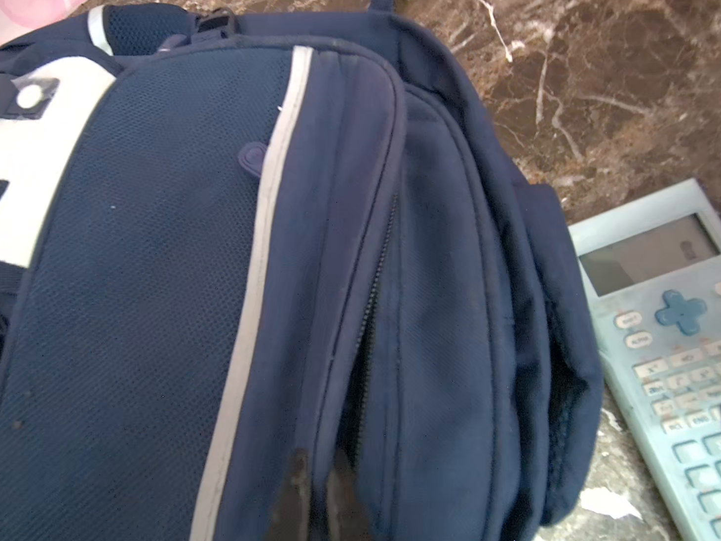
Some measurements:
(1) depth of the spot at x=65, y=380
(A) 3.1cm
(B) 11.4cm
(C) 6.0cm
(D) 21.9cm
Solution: (B) 11.4cm
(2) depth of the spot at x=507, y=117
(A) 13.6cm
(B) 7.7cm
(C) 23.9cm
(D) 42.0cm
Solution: (C) 23.9cm
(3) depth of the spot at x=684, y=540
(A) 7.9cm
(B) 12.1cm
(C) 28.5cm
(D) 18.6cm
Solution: (D) 18.6cm
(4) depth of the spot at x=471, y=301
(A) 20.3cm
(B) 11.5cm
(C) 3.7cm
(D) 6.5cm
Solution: (B) 11.5cm
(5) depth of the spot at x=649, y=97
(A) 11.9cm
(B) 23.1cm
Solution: (B) 23.1cm
